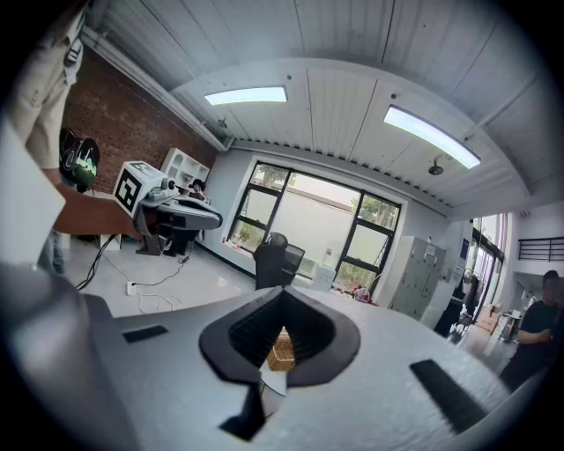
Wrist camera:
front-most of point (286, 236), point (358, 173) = point (358, 173)
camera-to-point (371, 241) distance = 2.55 m
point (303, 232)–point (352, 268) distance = 1.30 m
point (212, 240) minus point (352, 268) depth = 0.44 m
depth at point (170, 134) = 1.93 m
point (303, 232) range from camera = 2.90 m
